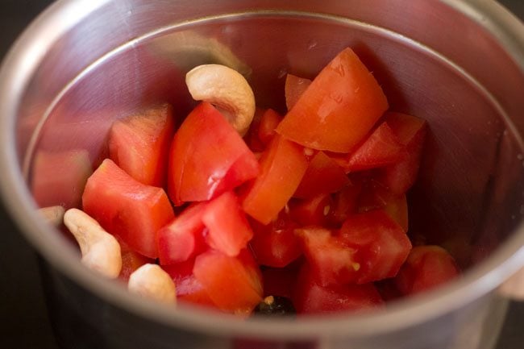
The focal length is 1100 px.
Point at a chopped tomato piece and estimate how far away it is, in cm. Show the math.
Pixel: (336, 106)
Edge pixels: (297, 143), (371, 73)
Apparent span = √((371 - 297)² + (143 - 73)²) = 102 px
Real span ≈ 2.6 cm
Distance = focal length × real span / apparent span = 1100 × 2.6 / 102 = 28.0 cm
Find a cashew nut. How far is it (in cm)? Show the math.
Pixel: (223, 93)
Edge pixels: (193, 68), (252, 118)
Apparent span = √((252 - 193)² + (118 - 68)²) = 77 px
Real span ≈ 2.0 cm
Distance = focal length × real span / apparent span = 1100 × 2.0 / 77 = 28.6 cm
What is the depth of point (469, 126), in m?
0.287
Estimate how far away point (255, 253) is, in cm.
29.2
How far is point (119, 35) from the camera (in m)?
0.282
